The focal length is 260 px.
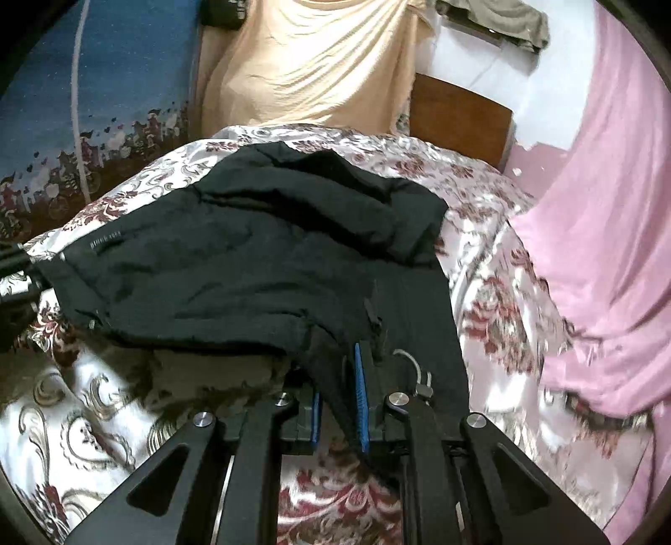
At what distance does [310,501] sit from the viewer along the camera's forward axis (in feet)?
0.506

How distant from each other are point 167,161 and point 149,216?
14.56 inches

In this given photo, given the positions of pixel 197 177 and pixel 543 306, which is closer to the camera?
pixel 543 306

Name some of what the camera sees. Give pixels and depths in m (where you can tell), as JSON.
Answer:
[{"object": "brown wooden board", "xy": [457, 118], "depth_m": 1.313}, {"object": "beige cloth", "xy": [310, 63], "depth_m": 1.057}, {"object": "bedspread", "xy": [84, 398]}, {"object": "pink sheet", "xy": [608, 210]}, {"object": "jacket", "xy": [260, 252], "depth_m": 0.343}]

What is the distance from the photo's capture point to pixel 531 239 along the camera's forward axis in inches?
22.77

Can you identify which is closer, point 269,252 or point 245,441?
point 245,441

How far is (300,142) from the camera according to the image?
83.6cm

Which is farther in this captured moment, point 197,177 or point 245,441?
point 197,177

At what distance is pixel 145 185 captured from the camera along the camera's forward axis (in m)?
0.464

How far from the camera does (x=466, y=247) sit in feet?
1.618

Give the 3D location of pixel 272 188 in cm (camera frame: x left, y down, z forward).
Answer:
(11.1, -16.2, 41.3)

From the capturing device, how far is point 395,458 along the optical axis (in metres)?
0.066

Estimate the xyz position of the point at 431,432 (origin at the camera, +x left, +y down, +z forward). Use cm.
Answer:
(-2.8, 4.4, 6.3)

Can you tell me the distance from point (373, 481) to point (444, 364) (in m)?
0.153

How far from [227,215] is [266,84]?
1.168m

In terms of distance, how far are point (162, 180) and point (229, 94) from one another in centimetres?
98.9

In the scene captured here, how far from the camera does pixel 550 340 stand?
33.6cm

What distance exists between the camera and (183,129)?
101.9cm
